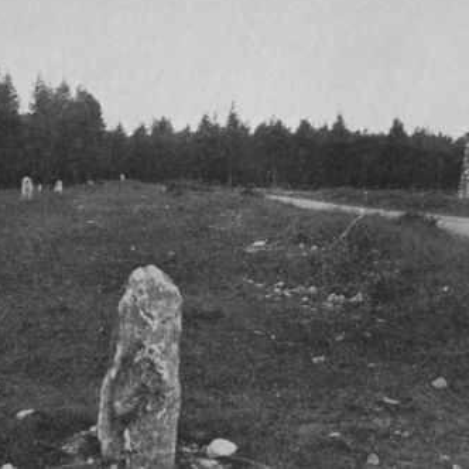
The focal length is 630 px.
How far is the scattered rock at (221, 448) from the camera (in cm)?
707.8
